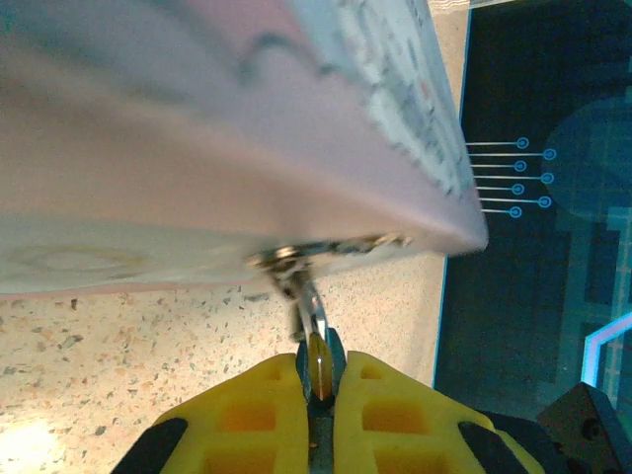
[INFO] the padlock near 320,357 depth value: 8.0 cm
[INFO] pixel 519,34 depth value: 61.6 cm
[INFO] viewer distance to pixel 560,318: 57.4 cm
